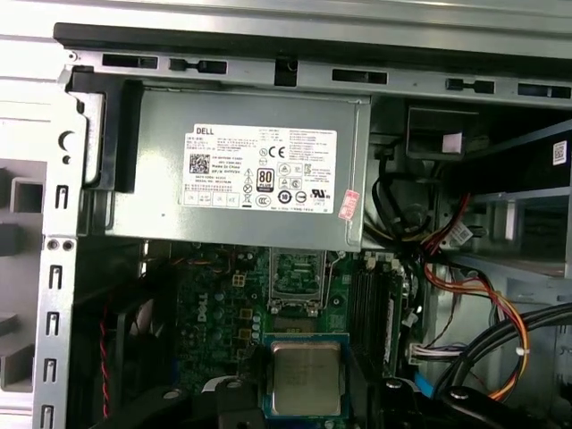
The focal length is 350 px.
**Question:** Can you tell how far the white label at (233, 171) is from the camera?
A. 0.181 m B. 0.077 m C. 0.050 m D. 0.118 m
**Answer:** A.

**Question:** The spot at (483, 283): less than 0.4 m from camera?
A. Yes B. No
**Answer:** A.

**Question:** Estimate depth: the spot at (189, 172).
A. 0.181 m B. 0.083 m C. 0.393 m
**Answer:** A.

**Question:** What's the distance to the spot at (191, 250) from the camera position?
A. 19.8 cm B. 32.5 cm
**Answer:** B.

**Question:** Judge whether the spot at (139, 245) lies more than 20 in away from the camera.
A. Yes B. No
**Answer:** B.

